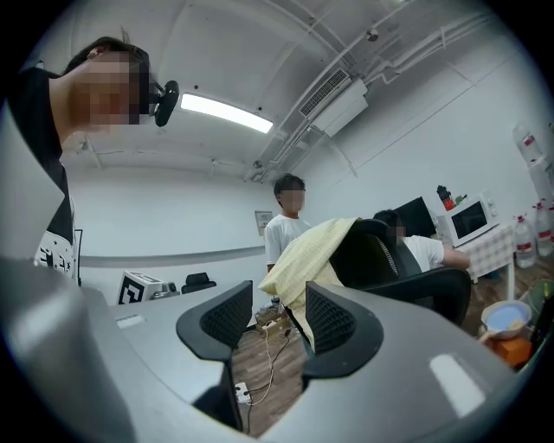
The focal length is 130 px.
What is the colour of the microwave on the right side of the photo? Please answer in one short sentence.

The microwave is white.

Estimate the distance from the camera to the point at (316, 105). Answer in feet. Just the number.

5.1

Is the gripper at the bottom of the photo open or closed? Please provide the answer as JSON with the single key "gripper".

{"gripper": "open"}

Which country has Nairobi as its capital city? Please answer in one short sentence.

Nairobi is the capital city of Kenya.

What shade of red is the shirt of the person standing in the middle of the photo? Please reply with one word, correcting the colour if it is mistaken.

White

